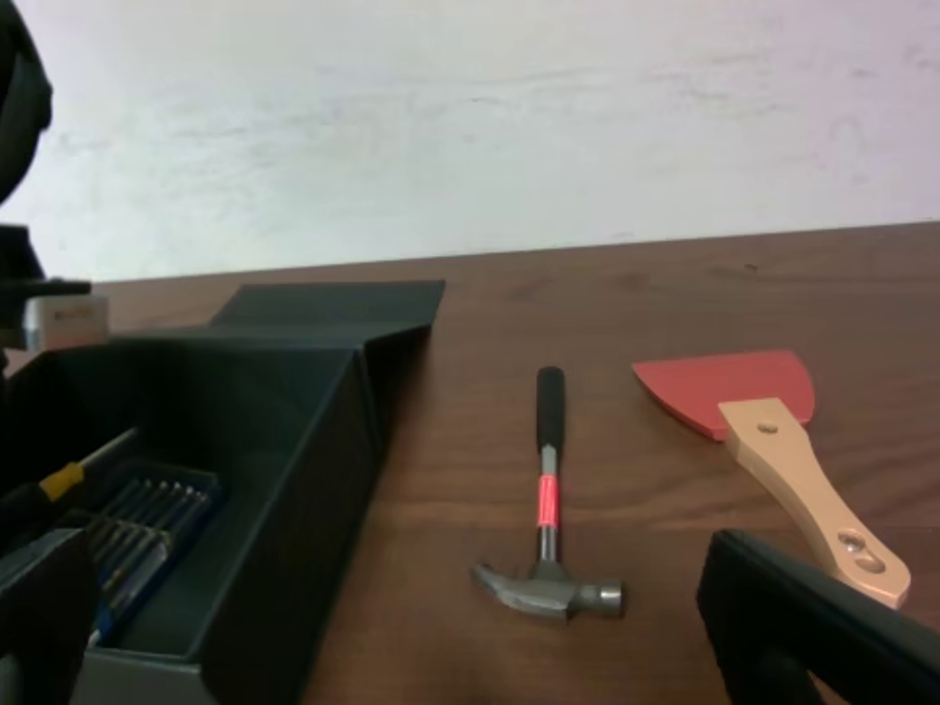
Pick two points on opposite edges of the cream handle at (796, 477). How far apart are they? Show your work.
Real size ≈ 12.5 cm
Opposite edges: (736, 402), (899, 605)
Size in pixels = √((899 − 736)² + (605 − 402)²) = 260 px
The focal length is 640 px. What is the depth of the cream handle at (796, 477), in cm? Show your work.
Distance from the camera = focal length × real size ÷ size in pixels = 640 × 12.5 ÷ 260 = 30.8 cm
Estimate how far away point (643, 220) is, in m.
0.574
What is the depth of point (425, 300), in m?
0.535
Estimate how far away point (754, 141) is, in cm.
52.5
